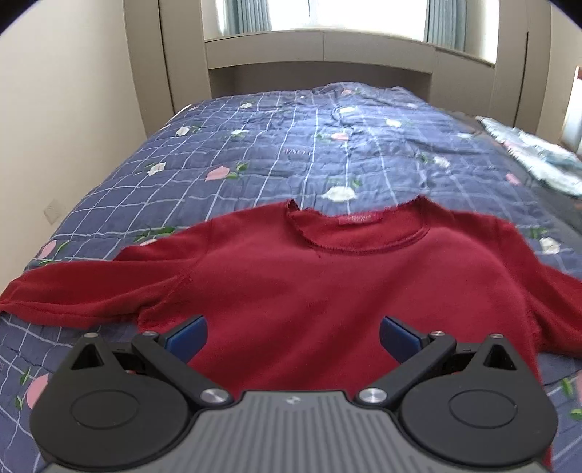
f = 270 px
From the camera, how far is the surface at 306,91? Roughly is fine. Approximately 0.99 m
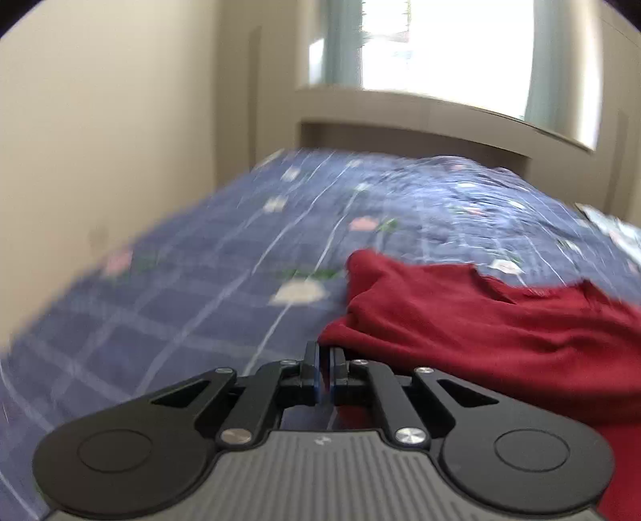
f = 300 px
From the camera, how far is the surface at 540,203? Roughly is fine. Approximately 0.68 m
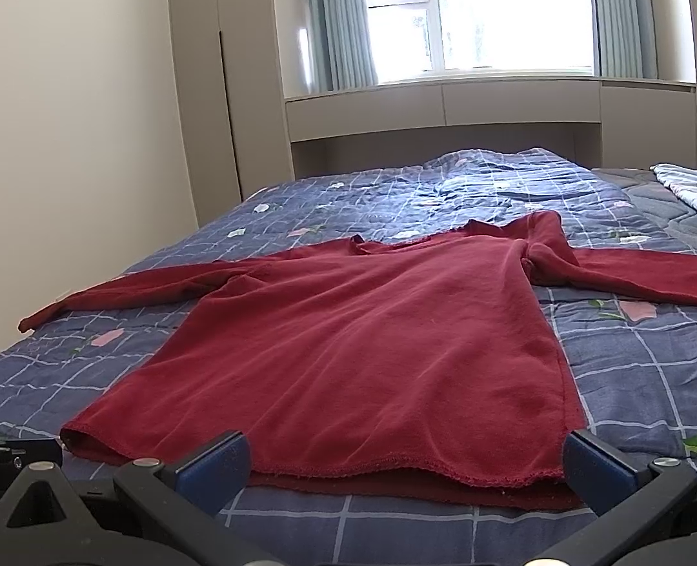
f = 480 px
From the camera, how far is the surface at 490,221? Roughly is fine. Approximately 0.77 m
